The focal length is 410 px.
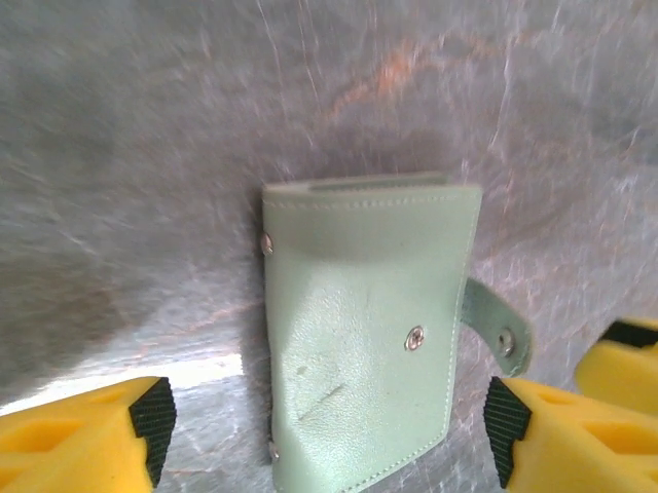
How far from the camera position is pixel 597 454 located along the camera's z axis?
59 millimetres

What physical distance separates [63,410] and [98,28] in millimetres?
79

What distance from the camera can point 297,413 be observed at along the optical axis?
0.127 metres

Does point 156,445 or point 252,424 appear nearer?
point 156,445

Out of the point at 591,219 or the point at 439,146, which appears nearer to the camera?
the point at 439,146

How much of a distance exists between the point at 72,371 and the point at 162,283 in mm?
31

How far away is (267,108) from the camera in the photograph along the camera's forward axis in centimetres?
11.4

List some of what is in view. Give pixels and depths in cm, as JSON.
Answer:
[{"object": "card holder", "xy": [360, 329], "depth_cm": 12.7}]

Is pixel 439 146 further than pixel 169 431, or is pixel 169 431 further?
pixel 439 146

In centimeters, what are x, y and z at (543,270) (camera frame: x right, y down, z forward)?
(12.1, 1.3, 22.2)

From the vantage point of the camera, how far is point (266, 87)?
0.367 feet

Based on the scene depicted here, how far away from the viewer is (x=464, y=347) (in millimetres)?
197

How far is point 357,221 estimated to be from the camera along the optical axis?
0.368 ft

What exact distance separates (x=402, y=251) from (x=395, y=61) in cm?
6.4

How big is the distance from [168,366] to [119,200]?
4.9 cm

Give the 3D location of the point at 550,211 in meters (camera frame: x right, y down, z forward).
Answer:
(0.119, -0.019, 0.211)

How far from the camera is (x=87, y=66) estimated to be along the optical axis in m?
0.089

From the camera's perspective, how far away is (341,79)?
12.4cm
